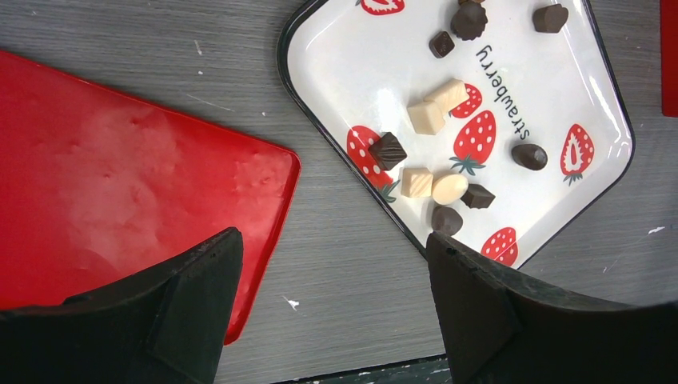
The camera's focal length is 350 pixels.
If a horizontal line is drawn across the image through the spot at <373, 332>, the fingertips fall above it.
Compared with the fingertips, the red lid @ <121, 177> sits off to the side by 0.168m left.
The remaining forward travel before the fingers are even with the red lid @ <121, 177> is 0.101m.
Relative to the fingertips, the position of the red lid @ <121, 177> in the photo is higher.
